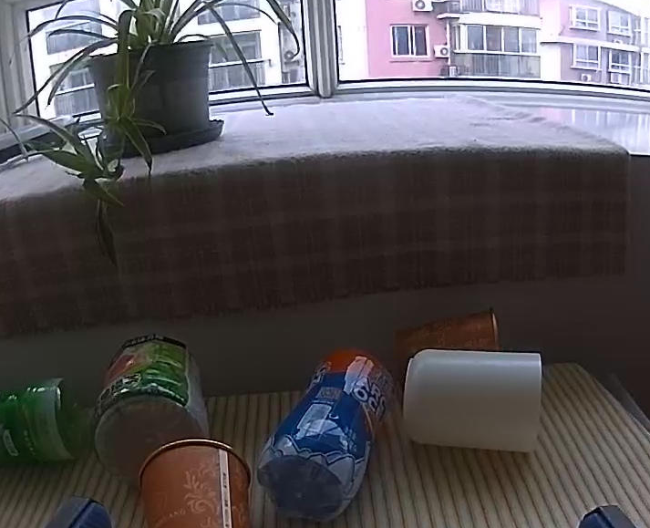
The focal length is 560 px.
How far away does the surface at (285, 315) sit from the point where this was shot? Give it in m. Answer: That's 0.512 m.
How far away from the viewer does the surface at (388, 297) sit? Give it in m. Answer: Roughly 0.517 m.
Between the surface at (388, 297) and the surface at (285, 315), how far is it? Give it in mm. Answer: I'd say 96 mm.
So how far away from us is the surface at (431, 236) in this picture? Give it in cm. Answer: It's about 50.0 cm away.
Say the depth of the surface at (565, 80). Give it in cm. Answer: The depth is 128.1 cm.
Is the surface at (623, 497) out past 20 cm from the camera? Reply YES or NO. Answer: YES.
